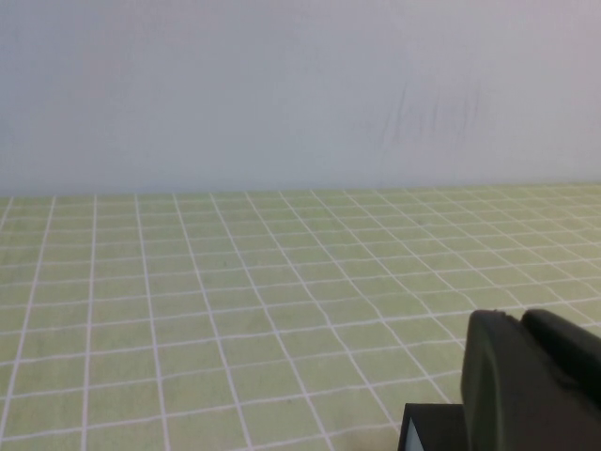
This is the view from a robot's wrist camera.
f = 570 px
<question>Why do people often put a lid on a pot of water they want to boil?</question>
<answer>A lid traps heat, so the water boils sooner.</answer>
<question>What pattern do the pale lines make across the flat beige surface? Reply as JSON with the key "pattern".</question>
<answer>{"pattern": "grid"}</answer>
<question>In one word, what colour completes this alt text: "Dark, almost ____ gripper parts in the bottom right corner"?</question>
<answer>Black</answer>
<question>What distance is the point at (429,428) from the camera at?</question>
<answer>approximately 12 inches</answer>
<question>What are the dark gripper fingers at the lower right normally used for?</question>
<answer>Grasping and holding objects</answer>
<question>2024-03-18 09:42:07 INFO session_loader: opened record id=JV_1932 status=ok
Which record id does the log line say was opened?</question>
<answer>The log line says record JV_1932 was opened.</answer>
